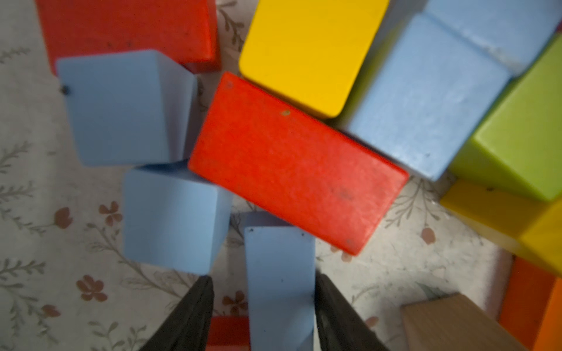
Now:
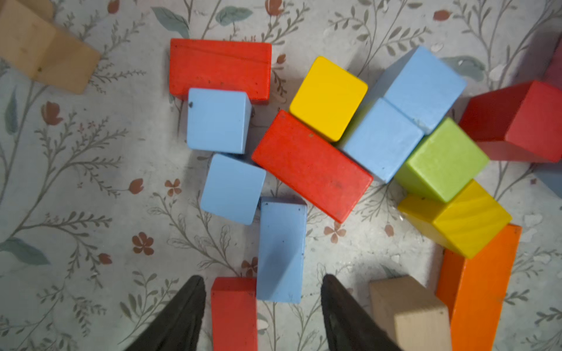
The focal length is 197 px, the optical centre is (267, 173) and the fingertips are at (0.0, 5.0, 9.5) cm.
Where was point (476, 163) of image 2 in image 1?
out of view
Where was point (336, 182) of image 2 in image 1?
[342, 191]
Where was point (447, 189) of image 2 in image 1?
[551, 176]
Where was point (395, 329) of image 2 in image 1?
out of view
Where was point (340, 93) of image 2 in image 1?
[335, 18]
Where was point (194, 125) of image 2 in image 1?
[78, 126]
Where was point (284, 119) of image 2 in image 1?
[232, 90]
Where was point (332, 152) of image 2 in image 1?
[329, 138]
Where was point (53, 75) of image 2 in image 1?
out of view
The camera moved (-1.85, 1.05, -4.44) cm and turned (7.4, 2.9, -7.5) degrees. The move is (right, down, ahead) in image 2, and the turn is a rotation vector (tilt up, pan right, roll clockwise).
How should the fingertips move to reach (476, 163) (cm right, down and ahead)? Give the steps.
Same point in image 1: out of view, so can't triangulate
Estimated depth ≈ 9.8 cm
Right of the camera = (x - centre x) · depth / focal length = (476 - 267) · 9.8 / 197 = 10.4 cm
Down from the camera = (y - centre y) · depth / focal length = (163 - 173) · 9.8 / 197 = -0.5 cm
From the fingertips = (right, down, depth) - fingertips = (10.4, -0.5, 9.8) - (0.0, 5.0, 9.5) = (10.4, -5.5, 0.3) cm
Would the fingertips close on that exact spot? no
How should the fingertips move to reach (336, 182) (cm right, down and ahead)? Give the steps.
Same point in image 1: (342, 191)
Lens distortion: small
Without the rotation = (342, 191) rotated by (-7.4, -2.9, 7.5) degrees = (328, 226)
Disparity in y = 226 - 182 = 44 px
Pixels from centre = 226 - 173 = 53 px
Depth = (focal length · move down - pixels from centre · move ahead) / disparity = (197 · 1.05 - 53 · (-4.44)) / 44 = (206.85 - (-235.32)) / 44 = 442.17 / 44 = 10.0 cm
Right of the camera = (x - centre x) · depth / focal length = (336 - 267) · 10.0 / 197 = 3.5 cm
Down from the camera = (y - centre y) · depth / focal length = (182 - 173) · 10.0 / 197 = 0.5 cm
From the fingertips = (right, down, depth) - fingertips = (3.5, 0.5, 10.0) - (0.0, 5.0, 9.5) = (3.5, -4.5, 0.5) cm
Would the fingertips close on that exact spot? no
